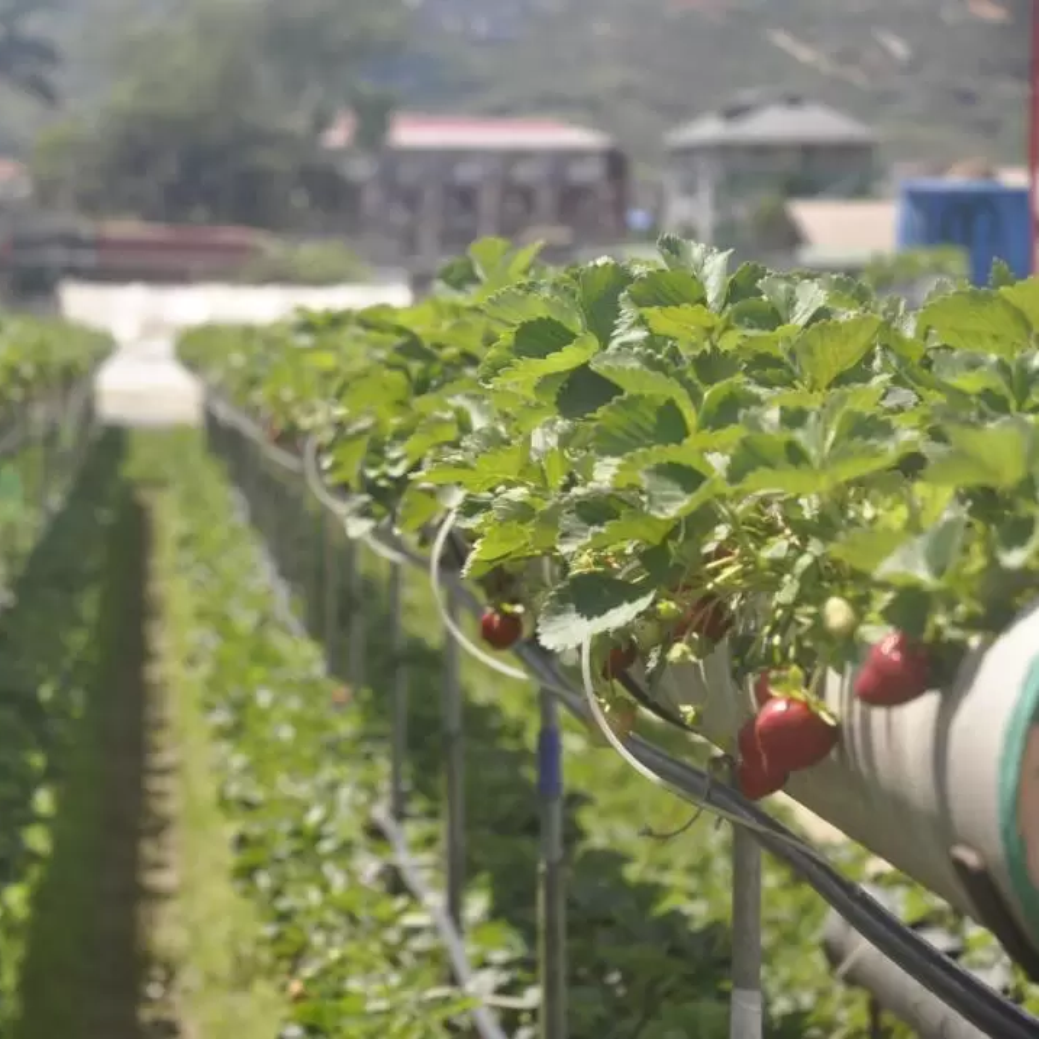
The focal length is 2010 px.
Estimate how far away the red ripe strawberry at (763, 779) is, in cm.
242.2
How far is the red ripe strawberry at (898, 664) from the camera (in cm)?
200.8
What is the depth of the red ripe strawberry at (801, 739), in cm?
224.2
